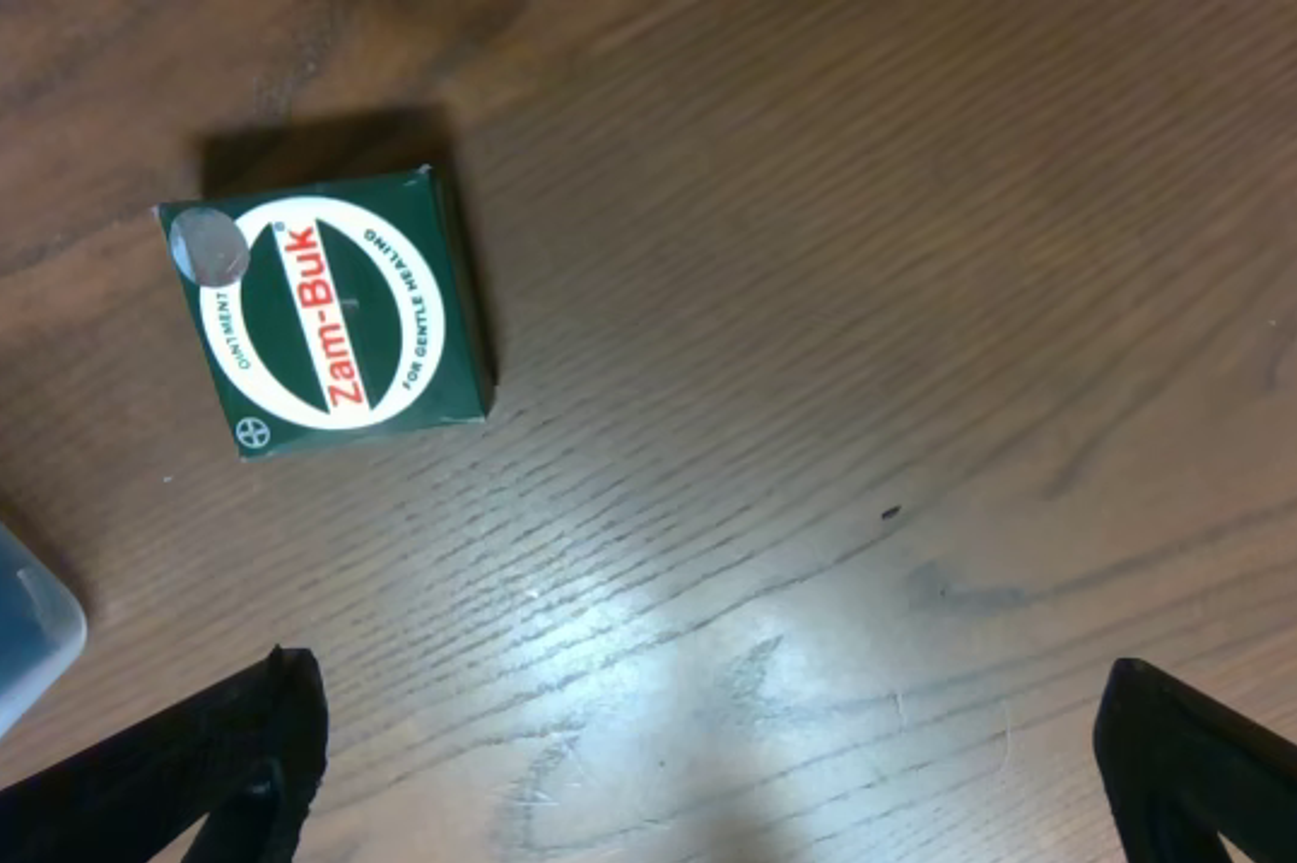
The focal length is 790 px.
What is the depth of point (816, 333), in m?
0.228
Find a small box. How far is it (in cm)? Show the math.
Position in the image: (338, 321)
Opposite edges: (202, 332), (470, 287)
Size in pixels = √((470 − 202)² + (332 − 287)²) = 272 px
Real size ≈ 6.3 cm
Distance from the camera = focal length × real size ÷ size in pixels = 790 × 6.3 ÷ 272 = 18.3 cm
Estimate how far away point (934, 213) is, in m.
0.221
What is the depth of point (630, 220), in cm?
21.2
